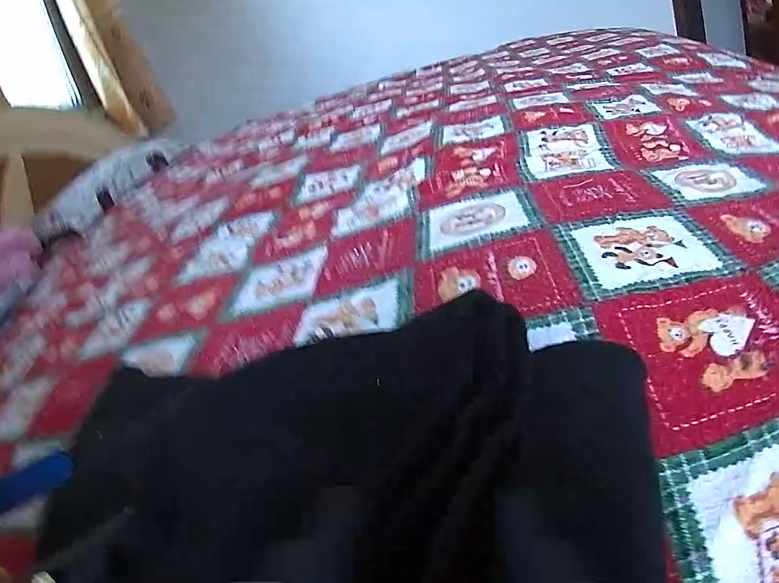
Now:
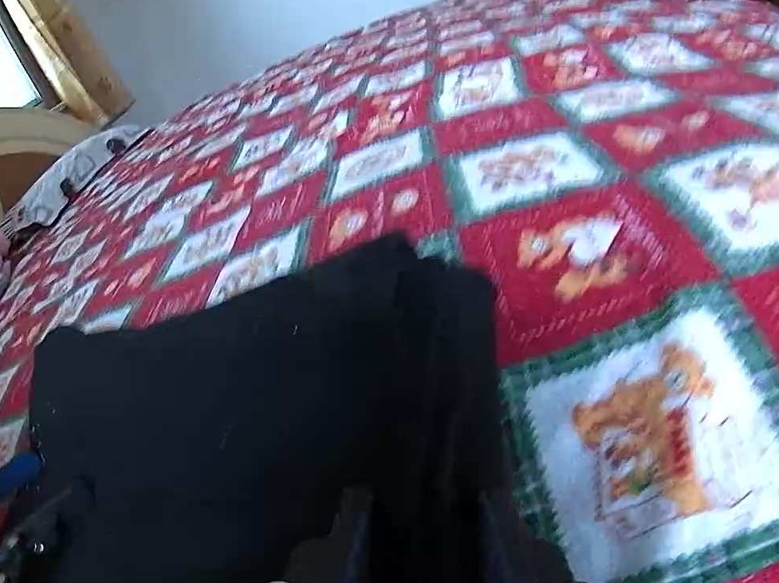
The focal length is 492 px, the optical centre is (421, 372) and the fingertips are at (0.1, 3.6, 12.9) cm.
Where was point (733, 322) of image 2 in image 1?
out of view
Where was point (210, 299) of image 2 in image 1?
[297, 345]
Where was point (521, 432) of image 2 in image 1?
[687, 523]
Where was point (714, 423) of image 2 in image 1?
out of view
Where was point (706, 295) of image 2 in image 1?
out of view
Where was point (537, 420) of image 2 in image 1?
[700, 512]
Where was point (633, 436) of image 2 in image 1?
out of view
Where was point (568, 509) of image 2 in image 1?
out of view
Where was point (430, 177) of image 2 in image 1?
[544, 244]
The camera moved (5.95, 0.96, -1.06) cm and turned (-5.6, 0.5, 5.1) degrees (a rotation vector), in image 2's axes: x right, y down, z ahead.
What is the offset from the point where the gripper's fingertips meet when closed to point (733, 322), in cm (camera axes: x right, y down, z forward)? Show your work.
Match in image 1: out of view, so can't triangulate
Depth ≈ 13.5 cm
Right of the camera ≈ 10.1 cm
Down from the camera ≈ -1.6 cm
Offset = (right, down, depth) − fingertips = (10.1, -1.6, 13.5) − (0.1, 3.6, 12.9) = (10.0, -5.2, 0.6) cm
Between the fingers? no
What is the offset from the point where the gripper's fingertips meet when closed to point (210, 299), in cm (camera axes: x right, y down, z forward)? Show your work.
Match in image 1: (297, 345)
Lens distortion: too large to triangulate
Depth ≈ 31.7 cm
Right of the camera ≈ -14.7 cm
Down from the camera ≈ -5.1 cm
Offset = (right, down, depth) − fingertips = (-14.7, -5.1, 31.7) − (0.1, 3.6, 12.9) = (-14.8, -8.7, 18.8) cm
Between the fingers? no
